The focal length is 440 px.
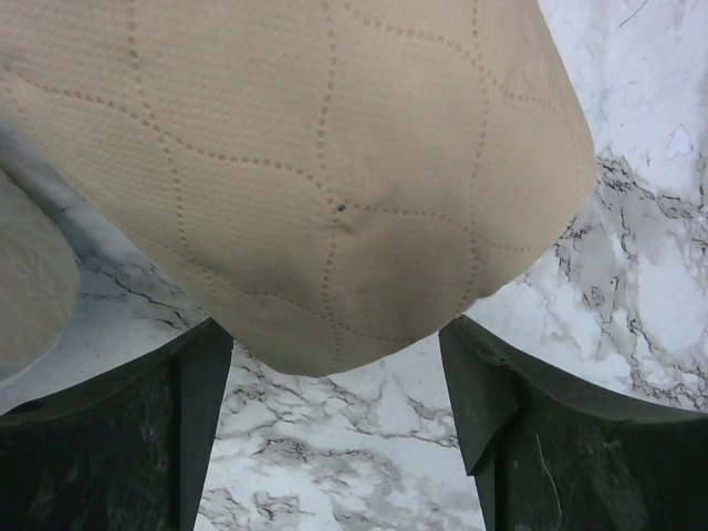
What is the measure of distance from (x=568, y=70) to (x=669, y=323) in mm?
164

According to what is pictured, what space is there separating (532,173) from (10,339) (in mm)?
117

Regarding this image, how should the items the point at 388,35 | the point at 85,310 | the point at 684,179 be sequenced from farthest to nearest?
the point at 684,179 > the point at 85,310 > the point at 388,35

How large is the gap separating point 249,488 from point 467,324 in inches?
5.94

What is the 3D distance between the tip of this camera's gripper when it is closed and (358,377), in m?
0.069

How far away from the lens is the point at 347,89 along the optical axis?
0.224 feet

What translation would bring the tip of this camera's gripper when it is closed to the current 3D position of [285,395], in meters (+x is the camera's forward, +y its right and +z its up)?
(0.052, -0.026, -0.041)

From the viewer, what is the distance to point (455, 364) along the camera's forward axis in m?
0.131

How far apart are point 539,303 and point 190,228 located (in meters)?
0.190

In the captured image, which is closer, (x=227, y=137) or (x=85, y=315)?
(x=227, y=137)

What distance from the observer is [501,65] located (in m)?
0.076

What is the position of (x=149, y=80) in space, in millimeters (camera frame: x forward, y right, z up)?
(66, -31, 29)

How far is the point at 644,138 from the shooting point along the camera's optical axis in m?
0.206

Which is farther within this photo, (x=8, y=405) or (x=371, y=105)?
(x=8, y=405)

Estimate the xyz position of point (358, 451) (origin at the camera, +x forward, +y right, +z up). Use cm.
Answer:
(22.3, 0.1, -9.5)

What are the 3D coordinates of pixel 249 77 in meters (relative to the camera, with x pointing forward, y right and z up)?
(0.066, -0.016, 0.029)

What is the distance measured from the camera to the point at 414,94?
7.1 centimetres

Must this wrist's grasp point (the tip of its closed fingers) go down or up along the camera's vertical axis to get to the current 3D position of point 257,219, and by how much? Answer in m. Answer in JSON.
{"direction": "up", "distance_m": 0.027}

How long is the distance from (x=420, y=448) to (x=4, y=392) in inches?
7.48

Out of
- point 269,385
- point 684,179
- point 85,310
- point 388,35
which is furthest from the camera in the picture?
point 684,179

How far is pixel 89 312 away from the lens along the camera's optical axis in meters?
0.167

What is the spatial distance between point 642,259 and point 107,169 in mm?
250

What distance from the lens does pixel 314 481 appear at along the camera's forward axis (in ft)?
0.727

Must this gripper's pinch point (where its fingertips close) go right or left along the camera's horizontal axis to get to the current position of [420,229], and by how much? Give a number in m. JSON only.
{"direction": "right", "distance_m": 0.019}

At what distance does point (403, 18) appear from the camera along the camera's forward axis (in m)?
0.067

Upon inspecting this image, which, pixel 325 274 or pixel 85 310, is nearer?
pixel 325 274

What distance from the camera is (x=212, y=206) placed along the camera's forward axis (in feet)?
0.254
